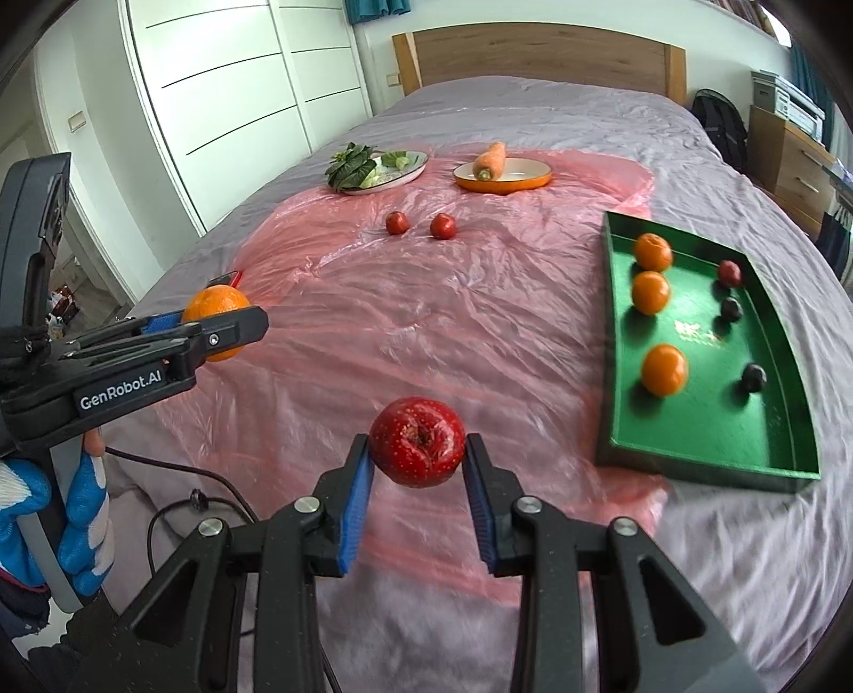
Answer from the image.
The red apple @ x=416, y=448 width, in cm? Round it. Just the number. 3
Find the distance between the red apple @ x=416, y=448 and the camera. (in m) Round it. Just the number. 0.10
